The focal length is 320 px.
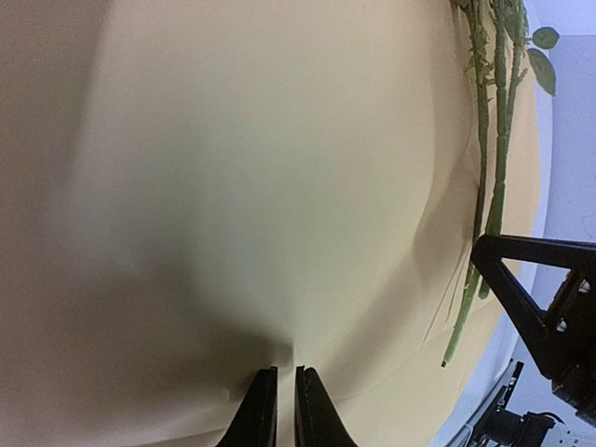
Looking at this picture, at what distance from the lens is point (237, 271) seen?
81 millimetres

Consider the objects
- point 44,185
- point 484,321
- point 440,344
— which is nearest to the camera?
point 44,185

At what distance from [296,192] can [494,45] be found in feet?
0.599

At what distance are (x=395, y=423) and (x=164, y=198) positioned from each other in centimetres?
19.2

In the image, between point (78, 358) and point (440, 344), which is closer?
point (78, 358)

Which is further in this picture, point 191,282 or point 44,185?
point 191,282

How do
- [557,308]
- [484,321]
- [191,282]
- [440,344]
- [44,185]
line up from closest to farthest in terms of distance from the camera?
[44,185] → [191,282] → [557,308] → [440,344] → [484,321]

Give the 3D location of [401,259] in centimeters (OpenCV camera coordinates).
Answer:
(4.7, 1.8, 12.7)

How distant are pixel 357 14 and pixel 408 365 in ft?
0.554

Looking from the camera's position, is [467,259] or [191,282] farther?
[467,259]

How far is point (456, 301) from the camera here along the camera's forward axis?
181mm

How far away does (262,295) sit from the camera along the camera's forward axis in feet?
0.284

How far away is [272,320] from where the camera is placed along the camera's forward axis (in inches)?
3.56

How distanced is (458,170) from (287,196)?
115mm

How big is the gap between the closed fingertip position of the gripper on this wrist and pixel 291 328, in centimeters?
1.7

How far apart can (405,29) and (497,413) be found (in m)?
0.612

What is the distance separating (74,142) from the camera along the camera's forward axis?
52 mm

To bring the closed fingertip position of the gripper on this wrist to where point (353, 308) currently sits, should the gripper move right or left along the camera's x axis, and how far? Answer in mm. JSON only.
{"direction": "right", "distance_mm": 23}

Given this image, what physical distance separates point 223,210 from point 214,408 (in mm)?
61

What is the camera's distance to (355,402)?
0.419 ft

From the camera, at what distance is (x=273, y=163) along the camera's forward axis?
0.270 ft

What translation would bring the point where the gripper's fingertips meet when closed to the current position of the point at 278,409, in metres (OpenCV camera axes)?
(-0.004, 0.016, 0.004)

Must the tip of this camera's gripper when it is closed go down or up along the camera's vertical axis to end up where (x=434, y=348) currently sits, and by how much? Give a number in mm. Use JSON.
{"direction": "down", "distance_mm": 30}

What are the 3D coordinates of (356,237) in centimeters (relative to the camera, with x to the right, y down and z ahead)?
(2.3, 0.7, 10.7)

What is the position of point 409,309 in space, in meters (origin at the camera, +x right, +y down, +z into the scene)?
(0.057, 0.044, 0.140)

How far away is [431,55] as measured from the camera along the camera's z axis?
0.125 m

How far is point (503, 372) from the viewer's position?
477 millimetres
